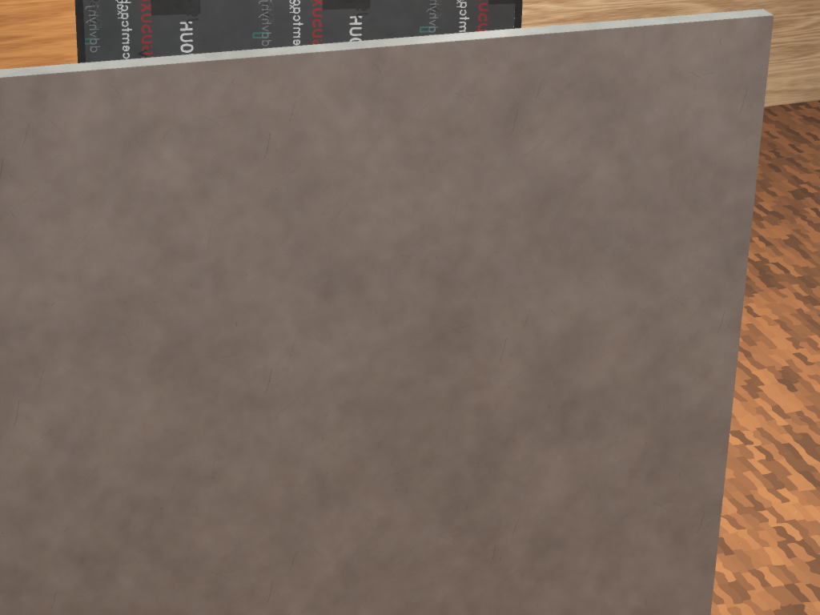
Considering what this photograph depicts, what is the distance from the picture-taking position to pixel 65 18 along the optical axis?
4341 mm

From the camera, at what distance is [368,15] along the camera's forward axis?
2.378m

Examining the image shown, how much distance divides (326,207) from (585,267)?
0.863 feet

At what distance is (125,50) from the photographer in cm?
234.0

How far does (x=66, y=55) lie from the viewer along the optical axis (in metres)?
4.377

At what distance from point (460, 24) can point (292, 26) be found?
0.660ft

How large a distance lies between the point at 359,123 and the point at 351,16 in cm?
68.7

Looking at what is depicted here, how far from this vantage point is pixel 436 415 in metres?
1.863

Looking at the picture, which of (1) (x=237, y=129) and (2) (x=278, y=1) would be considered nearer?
(1) (x=237, y=129)

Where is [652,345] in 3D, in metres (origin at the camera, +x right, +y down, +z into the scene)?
(0.229, 0.036, 1.908)

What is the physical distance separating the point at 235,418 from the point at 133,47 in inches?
27.42

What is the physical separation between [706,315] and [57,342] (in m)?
0.616

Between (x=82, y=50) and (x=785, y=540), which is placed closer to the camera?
(x=82, y=50)

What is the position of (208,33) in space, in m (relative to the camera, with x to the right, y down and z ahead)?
(-0.235, -0.320, 2.351)

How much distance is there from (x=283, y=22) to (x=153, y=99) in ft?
2.420

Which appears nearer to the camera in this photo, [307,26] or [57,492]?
[57,492]

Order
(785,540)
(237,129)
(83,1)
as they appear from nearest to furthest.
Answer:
(237,129) → (83,1) → (785,540)

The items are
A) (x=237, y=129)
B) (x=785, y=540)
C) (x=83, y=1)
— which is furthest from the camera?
(x=785, y=540)

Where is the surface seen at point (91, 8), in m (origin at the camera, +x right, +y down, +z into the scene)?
(-0.365, -0.343, 2.312)

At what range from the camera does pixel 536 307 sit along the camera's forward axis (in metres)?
1.848

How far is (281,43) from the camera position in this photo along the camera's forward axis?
2373 mm

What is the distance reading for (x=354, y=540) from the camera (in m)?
1.892

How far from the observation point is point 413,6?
2.384 m
